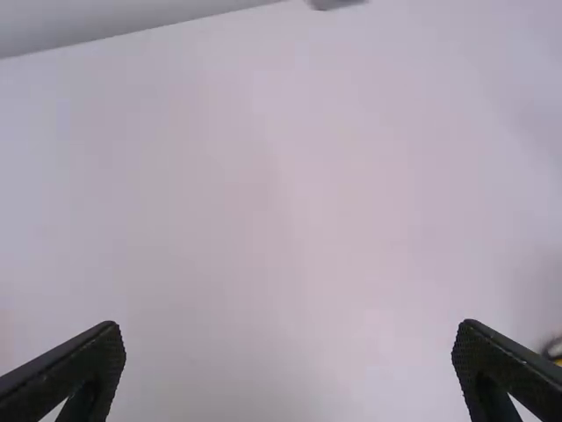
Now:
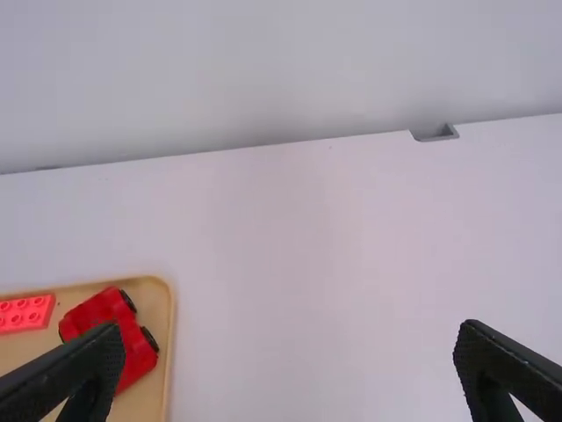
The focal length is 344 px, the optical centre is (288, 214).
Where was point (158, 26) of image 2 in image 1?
out of view
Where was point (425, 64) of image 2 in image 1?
out of view
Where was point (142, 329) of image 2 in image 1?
out of view
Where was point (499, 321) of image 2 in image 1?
[440, 219]
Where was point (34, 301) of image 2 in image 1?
out of view
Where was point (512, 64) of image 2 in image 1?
out of view
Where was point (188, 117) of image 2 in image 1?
out of view
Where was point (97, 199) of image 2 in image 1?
out of view
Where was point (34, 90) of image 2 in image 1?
out of view
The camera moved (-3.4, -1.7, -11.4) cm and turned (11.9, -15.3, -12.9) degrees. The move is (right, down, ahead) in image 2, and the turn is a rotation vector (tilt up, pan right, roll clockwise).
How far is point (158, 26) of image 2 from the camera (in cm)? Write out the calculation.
Match in image 1: out of view, so can't triangulate
Estimated depth ≈ 38.3 cm
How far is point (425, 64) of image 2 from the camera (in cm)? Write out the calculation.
Match in image 1: out of view, so can't triangulate
Estimated depth ≈ 45.8 cm
